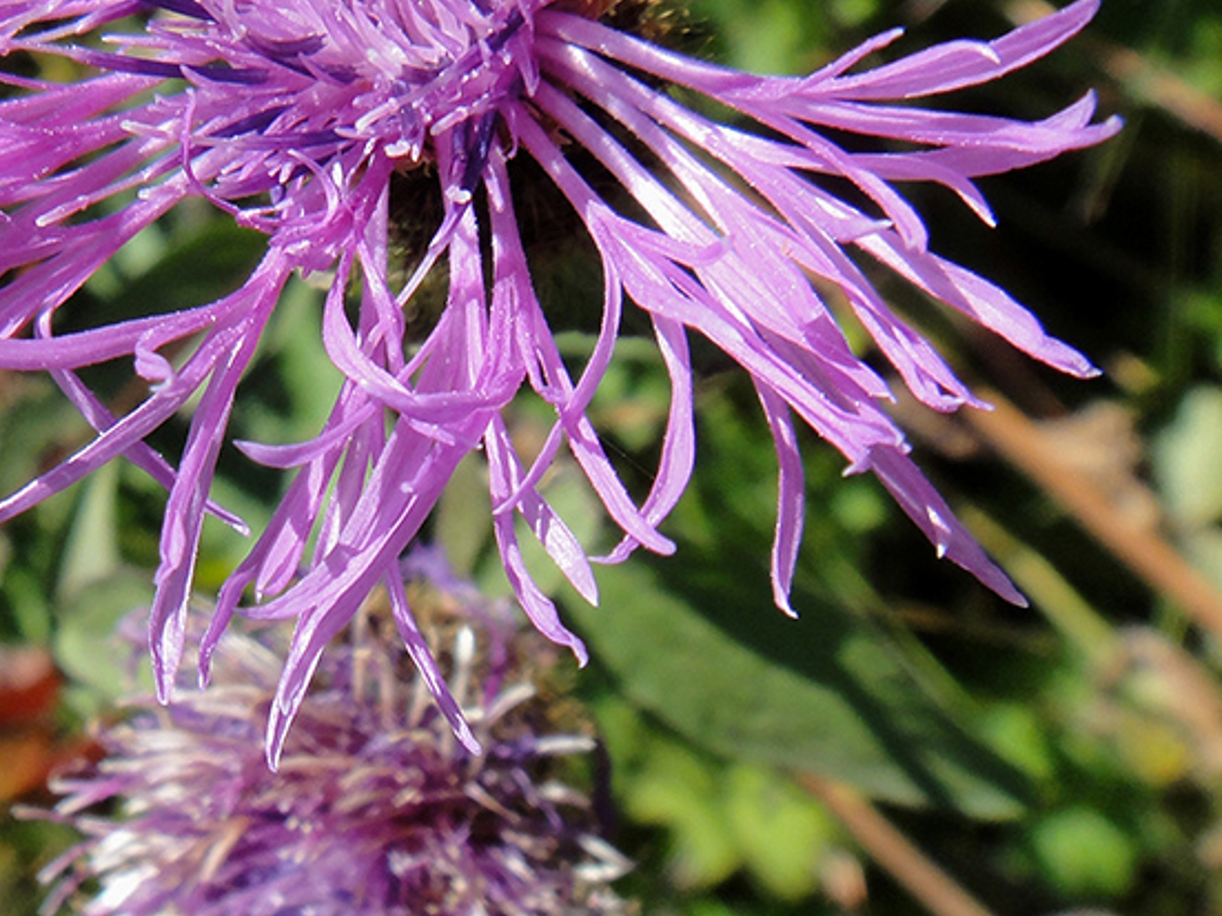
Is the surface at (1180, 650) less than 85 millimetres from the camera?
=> no
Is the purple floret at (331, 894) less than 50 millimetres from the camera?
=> no
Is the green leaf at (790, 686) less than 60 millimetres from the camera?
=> no
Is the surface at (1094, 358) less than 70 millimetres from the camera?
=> no
